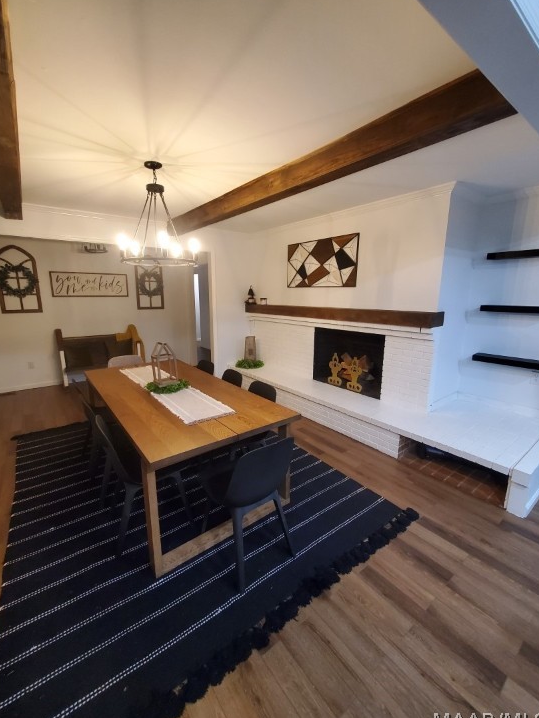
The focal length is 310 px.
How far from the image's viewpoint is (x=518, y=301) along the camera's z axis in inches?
110

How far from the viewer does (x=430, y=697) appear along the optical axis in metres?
1.19

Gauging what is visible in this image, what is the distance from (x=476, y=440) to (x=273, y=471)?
1779 millimetres

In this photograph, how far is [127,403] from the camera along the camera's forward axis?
2077 millimetres

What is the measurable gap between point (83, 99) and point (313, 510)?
2.61m

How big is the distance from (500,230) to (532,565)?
2.60 meters

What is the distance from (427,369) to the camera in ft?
9.07

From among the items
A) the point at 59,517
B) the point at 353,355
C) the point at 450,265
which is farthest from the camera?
the point at 353,355

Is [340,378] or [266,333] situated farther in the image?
[266,333]

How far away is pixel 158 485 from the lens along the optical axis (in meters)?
2.39

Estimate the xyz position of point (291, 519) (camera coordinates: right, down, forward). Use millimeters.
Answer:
(144, 1056, 2052)

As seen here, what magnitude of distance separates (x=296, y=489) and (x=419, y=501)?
873 mm

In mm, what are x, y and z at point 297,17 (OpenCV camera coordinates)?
(90, -1099, 975)

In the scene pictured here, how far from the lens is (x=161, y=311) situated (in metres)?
5.41

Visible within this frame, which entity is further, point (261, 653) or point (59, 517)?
point (59, 517)

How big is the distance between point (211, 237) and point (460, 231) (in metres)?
2.77

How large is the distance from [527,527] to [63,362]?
534 centimetres

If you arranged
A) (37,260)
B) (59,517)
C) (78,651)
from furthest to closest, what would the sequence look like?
1. (37,260)
2. (59,517)
3. (78,651)

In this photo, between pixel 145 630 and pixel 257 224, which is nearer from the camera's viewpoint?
pixel 145 630

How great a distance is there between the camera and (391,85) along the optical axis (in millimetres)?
1295

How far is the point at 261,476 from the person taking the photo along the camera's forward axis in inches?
59.6

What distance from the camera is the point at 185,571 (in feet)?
5.47

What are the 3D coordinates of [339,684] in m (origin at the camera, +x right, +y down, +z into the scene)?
(0.27, 1.26, 1.22)
